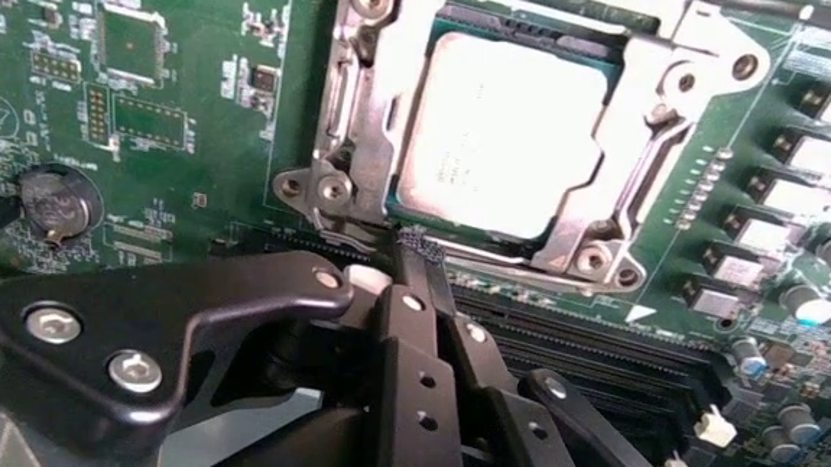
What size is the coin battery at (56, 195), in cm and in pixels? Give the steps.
Real size ≈ 2.2 cm
Endpoints: (41, 166), (78, 237)
Apparent size = sqrt((78 - 41)^2 + (237 - 166)^2) = 80 px
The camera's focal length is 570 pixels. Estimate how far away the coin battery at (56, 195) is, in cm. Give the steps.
Depth = focal length * real size / apparent size = 570 * 2.2 / 80 = 15.7 cm
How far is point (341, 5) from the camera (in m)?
0.124
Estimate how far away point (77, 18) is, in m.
0.140
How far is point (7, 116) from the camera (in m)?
0.158
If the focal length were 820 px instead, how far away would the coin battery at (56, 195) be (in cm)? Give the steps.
Depth = focal length * real size / apparent size = 820 * 2.2 / 80 = 22.6 cm
